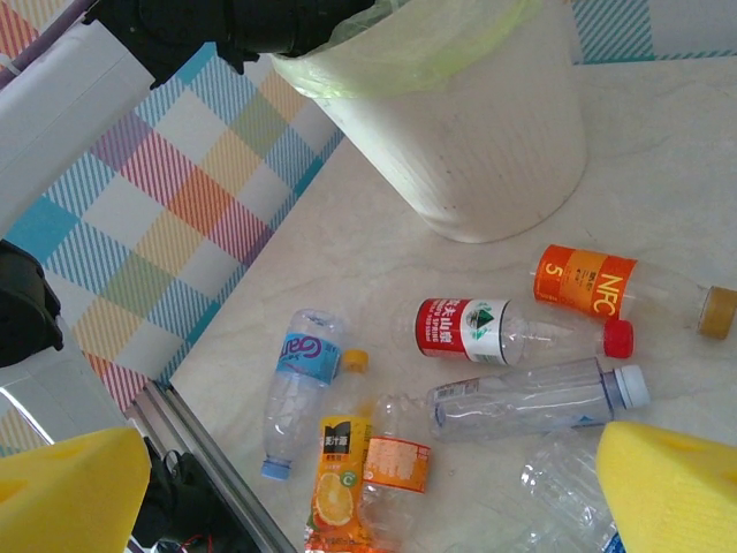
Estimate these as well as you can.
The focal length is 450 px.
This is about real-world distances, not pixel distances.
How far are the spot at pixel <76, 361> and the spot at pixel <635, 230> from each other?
About 54.1 centimeters.
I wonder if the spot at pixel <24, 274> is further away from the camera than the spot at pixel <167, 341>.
Nope
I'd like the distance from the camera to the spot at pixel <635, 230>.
Depth: 45.2 centimeters.
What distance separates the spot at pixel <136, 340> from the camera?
Close to 77.0 centimeters.
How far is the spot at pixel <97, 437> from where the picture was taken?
Its depth is about 8.4 centimeters.
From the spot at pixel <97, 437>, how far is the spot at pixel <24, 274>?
About 34.6 centimeters.
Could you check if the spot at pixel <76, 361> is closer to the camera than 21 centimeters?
Nope
